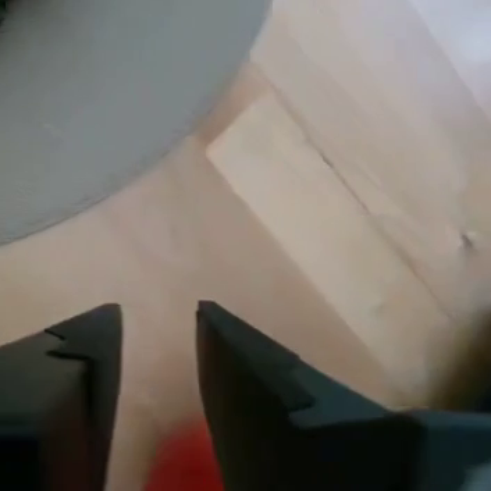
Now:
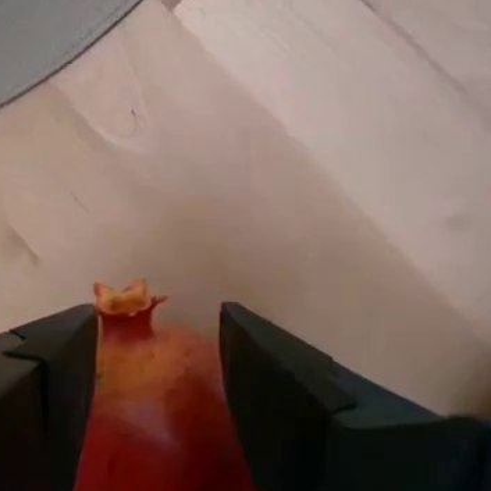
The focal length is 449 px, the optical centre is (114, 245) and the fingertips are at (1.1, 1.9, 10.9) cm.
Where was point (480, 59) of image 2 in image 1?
[383, 203]
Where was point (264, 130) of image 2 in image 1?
[266, 247]
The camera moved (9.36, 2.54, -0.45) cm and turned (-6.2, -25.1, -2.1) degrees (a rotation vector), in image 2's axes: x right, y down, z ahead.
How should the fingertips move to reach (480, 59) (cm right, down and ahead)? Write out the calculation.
In image 1: (383, 203)
Lens distortion: small
With the camera's turn undone = (383, 203) rotated by (6.2, 25.1, 2.1) degrees = (797, 136)
Shift in x = 797 - 480 = 317 px
Pixels from centre = 797 - 114 = 683 px
Depth = (focal length · move right - pixels from centre · move ahead) / shift = (449 · 9.36 - 683 · (-0.45)) / 317 = (4202.64 - (-307.35)) / 317 = 4509.99 / 317 = 14.2 cm
Right of the camera ≈ 11.7 cm
Down from the camera ≈ -6.0 cm
Offset = (right, down, depth) - fingertips = (11.7, -6.0, 14.2) - (1.1, 1.9, 10.9) = (10.6, -7.9, 3.3) cm
Between the fingers? no
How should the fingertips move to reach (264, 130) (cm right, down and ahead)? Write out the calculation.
In image 1: (266, 247)
Lens distortion: small
With the camera's turn undone = (266, 247) rotated by (6.2, 25.1, 2.1) degrees = (547, 202)
Shift in x = 547 - 264 = 283 px
Pixels from centre = 547 - 114 = 433 px
Depth = (focal length · move right - pixels from centre · move ahead) / shift = (449 · 9.36 - 433 · (-0.45)) / 283 = (4202.64 - (-194.85)) / 283 = 4397.49 / 283 = 15.5 cm
Right of the camera = (x - centre x) · depth / focal length = (264 - 114) · 15.5 / 449 = 5.2 cm
Down from the camera = (y - centre y) · depth / focal length = (130 - 245) · 15.5 / 449 = -4.0 cm
Offset = (right, down, depth) - fingertips = (5.2, -4.0, 15.5) - (1.1, 1.9, 10.9) = (4.1, -5.9, 4.6) cm
Between the fingers? no
